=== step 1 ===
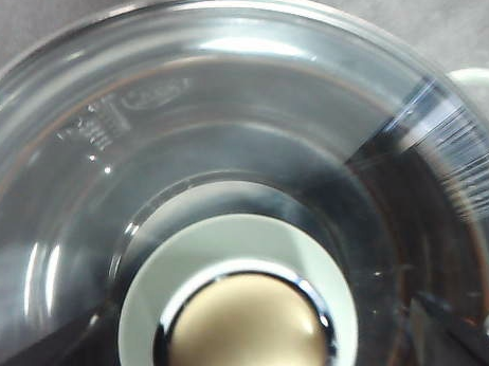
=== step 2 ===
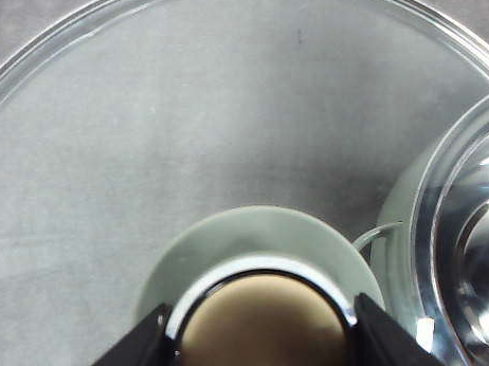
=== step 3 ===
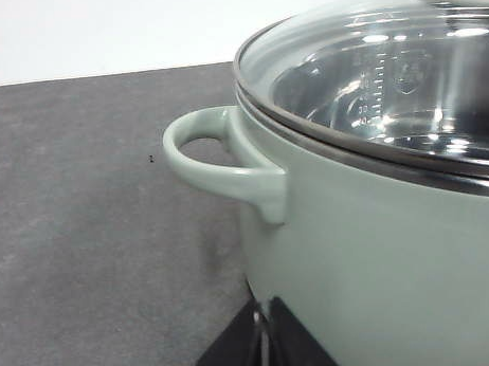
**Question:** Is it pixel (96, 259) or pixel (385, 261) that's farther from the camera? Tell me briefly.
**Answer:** My answer is pixel (96, 259).

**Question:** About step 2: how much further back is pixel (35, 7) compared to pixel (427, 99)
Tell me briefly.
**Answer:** Close to 7.8 cm.

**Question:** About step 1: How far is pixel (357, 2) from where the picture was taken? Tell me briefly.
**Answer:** Approximately 34.1 cm.

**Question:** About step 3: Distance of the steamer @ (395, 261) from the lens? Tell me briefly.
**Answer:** 15.6 cm or so.

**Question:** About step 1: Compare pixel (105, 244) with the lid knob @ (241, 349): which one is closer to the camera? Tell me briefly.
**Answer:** That's the lid knob @ (241, 349).

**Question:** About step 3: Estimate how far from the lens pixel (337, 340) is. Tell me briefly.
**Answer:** About 19.2 cm from the camera.

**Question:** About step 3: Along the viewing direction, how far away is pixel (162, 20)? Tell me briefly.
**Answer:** Close to 68.8 cm.

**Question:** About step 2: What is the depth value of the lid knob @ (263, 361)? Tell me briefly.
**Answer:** Somewhere near 10.3 cm.

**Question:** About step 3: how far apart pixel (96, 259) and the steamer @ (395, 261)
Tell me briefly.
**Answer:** Somewhere around 24.5 cm.

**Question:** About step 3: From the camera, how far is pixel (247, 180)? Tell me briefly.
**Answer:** 18.2 cm, roughly.

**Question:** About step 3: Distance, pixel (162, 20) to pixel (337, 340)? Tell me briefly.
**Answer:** Estimated: 59.5 cm.

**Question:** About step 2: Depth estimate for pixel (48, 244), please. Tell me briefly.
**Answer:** Approximately 44.2 cm.

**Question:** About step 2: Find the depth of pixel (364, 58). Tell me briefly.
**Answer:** Roughly 45.2 cm from the viewpoint.

